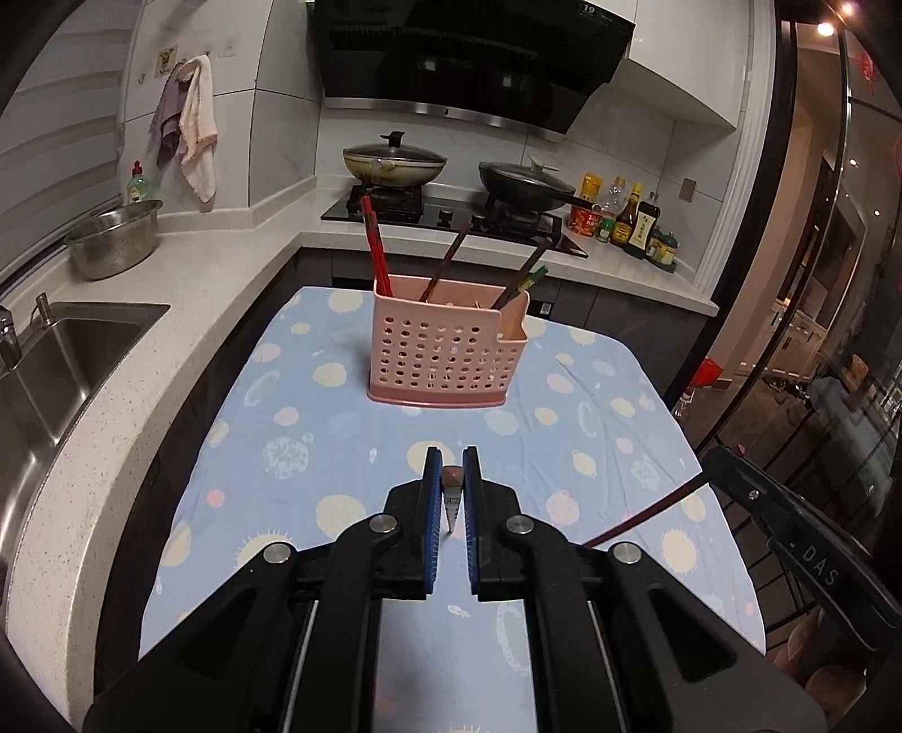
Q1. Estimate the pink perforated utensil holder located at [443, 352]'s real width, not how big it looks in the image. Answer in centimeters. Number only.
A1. 17.7

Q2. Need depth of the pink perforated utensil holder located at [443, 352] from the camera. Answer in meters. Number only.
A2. 0.390

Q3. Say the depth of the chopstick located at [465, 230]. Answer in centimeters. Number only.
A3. 38.7

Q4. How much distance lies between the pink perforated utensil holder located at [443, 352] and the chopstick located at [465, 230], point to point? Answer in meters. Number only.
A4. 0.147

